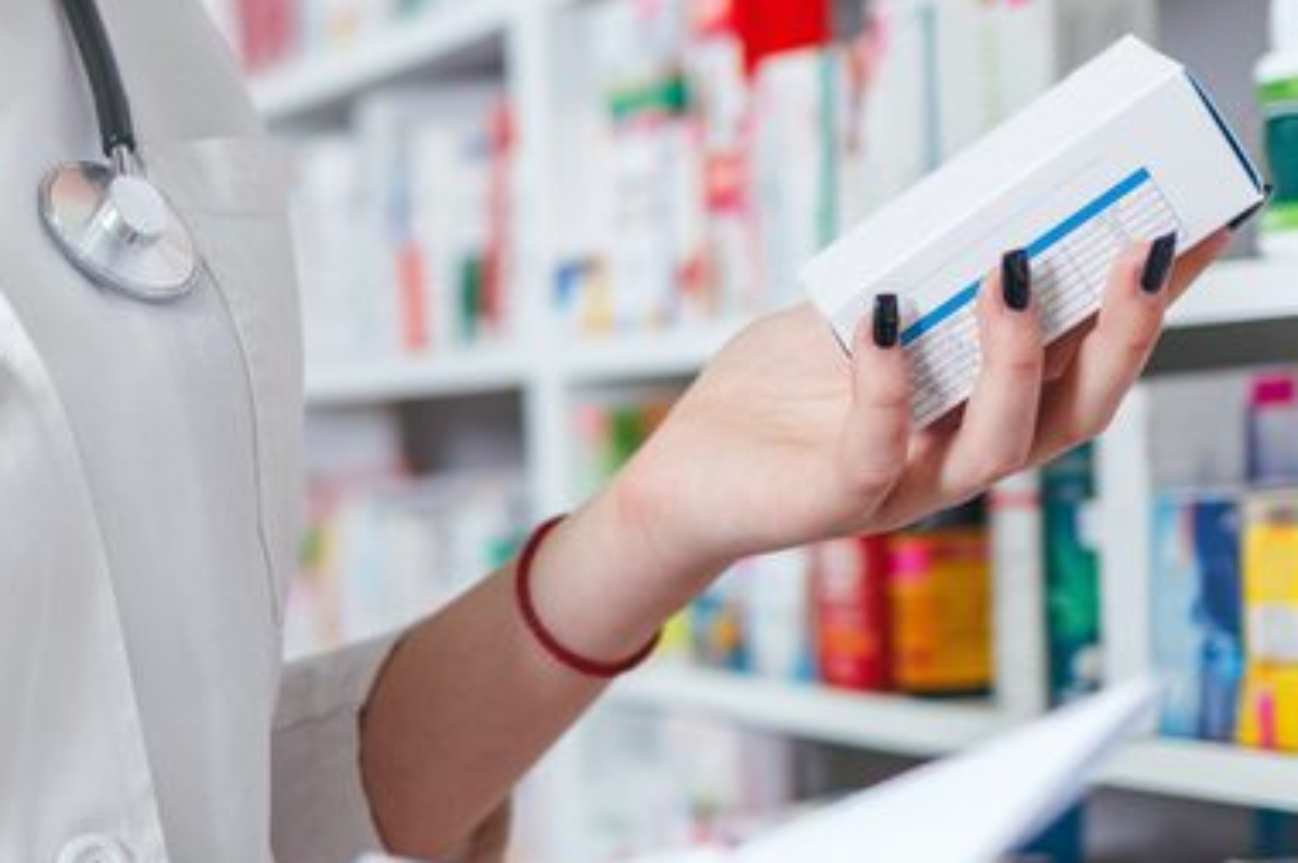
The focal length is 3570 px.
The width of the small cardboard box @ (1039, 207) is 53 mm.
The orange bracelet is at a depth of 1019 mm.
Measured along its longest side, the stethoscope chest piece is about 47 mm.
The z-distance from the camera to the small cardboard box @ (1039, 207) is 923 mm.
